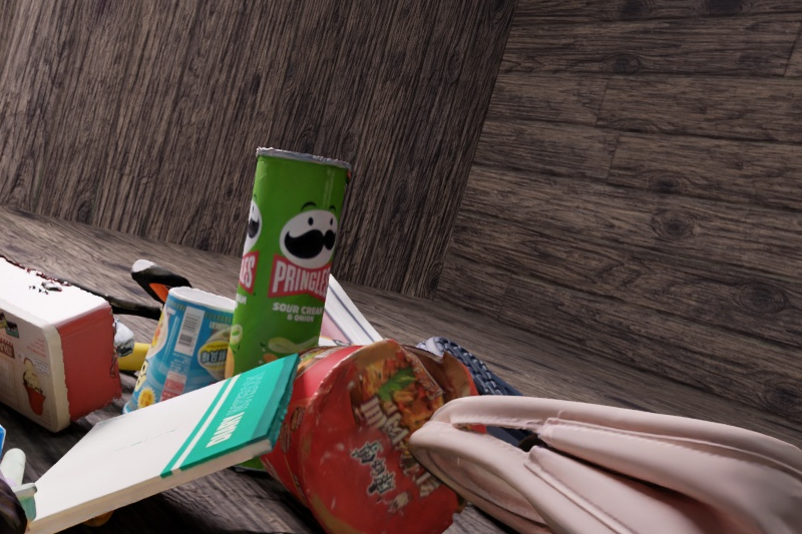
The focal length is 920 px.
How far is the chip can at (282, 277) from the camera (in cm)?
69.1
